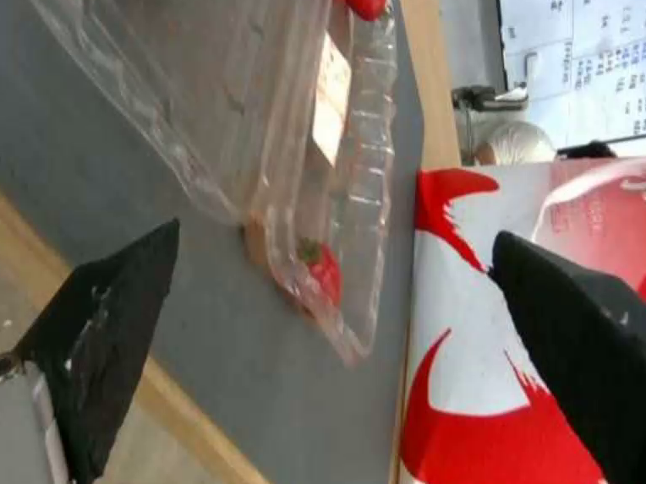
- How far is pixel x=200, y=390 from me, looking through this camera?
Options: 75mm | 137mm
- 137mm
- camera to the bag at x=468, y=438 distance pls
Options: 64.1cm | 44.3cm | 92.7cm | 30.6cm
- 30.6cm
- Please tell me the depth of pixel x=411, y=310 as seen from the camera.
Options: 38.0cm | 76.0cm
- 38.0cm
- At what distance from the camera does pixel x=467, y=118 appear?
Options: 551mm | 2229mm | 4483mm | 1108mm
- 2229mm
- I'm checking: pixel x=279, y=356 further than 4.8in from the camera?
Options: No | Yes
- Yes
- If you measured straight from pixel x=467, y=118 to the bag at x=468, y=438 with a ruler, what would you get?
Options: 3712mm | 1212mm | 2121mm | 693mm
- 2121mm
